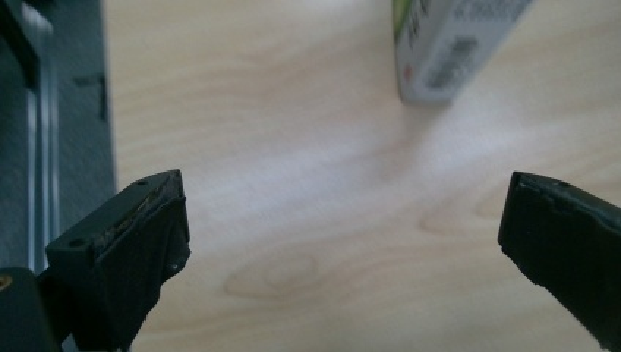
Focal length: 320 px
1. nearer the camera? the box at (454, 44) or the surface at (479, 162)
Tell me briefly.
The box at (454, 44).
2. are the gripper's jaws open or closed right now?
they're open, with a wide gap between them.
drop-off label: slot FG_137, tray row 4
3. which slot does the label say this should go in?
it should go in slot FG_137.
4. please estimate depth for the surface at (465, 310)
Tell me briefly.
Roughly 14cm.
5. how far away is the surface at (473, 194) from the camera in this shot
Tell me briefly.
That's 15cm.
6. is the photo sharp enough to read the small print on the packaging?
no, it's too blurry to make out the small print.
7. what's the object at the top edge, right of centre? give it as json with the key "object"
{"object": "small box with a barcode"}
